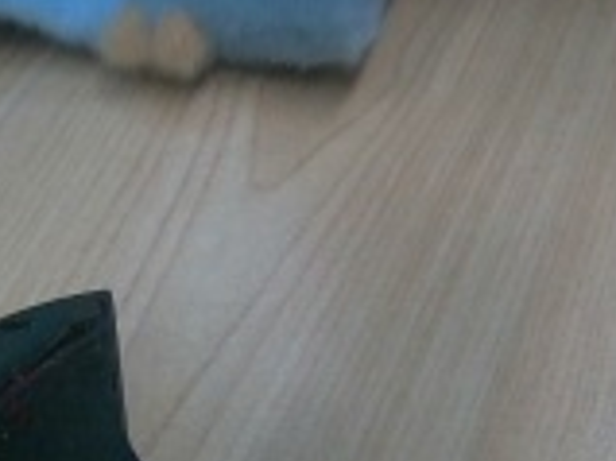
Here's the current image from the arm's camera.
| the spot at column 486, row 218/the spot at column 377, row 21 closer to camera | The spot at column 486, row 218 |
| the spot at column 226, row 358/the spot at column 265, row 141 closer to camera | The spot at column 226, row 358 |
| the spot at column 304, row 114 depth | 6 inches |
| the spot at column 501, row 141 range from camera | 6 inches |
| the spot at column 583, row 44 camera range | 6 inches |
